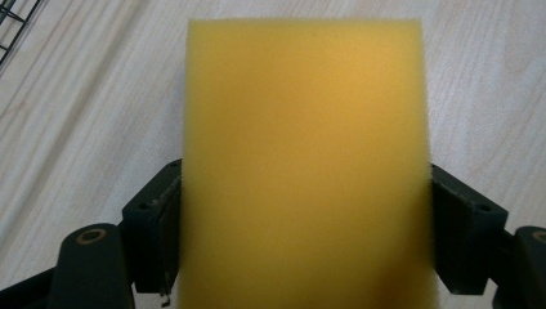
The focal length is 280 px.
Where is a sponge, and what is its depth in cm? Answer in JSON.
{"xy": [303, 140], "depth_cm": 7.3}
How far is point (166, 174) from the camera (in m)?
0.08
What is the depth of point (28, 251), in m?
0.10
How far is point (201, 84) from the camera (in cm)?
7.5
